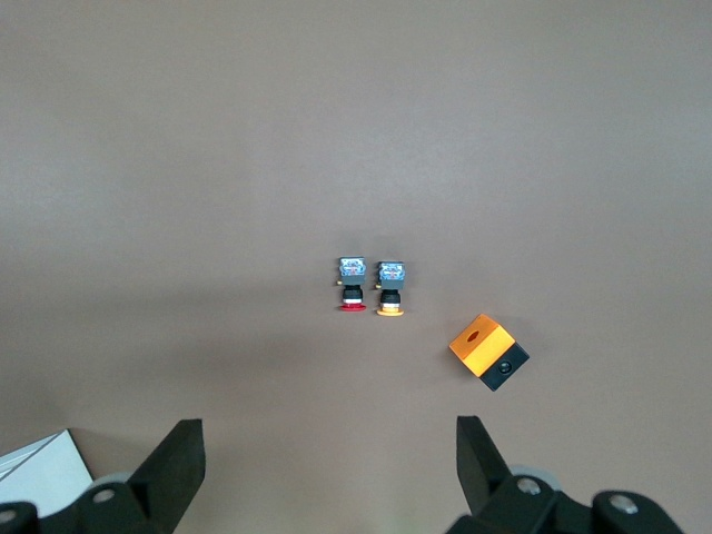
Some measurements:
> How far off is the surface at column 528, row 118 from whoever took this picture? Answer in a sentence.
In this image, the depth of the surface at column 528, row 118 is roughly 622 millimeters.
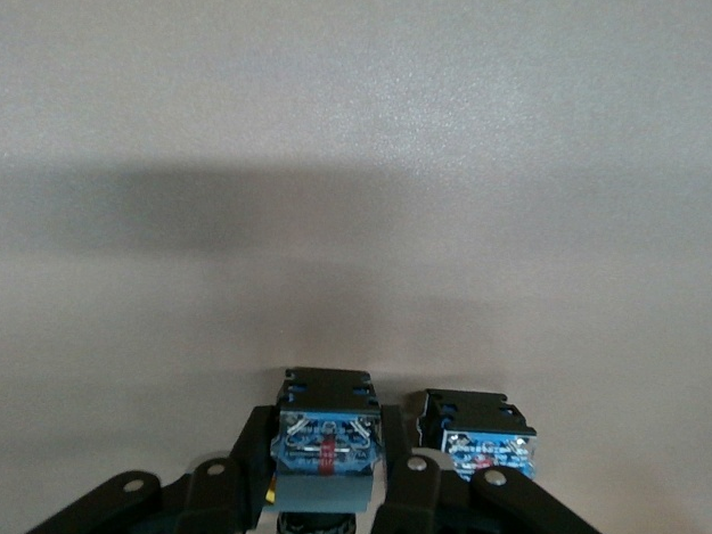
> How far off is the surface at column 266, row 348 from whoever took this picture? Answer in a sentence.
In this image, the depth of the surface at column 266, row 348 is roughly 162 millimeters.
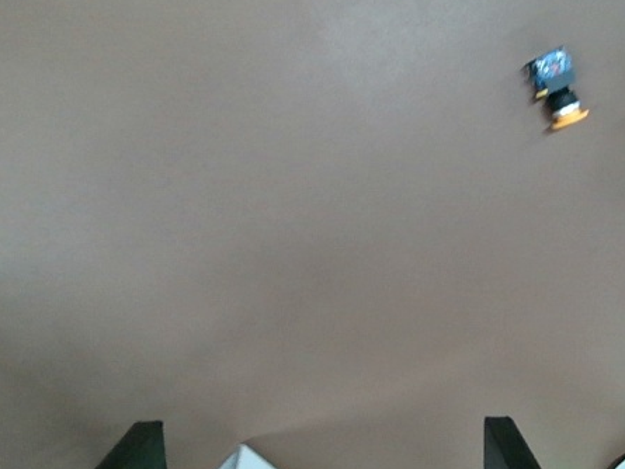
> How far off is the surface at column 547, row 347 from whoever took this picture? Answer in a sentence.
In this image, the depth of the surface at column 547, row 347 is roughly 615 millimeters.
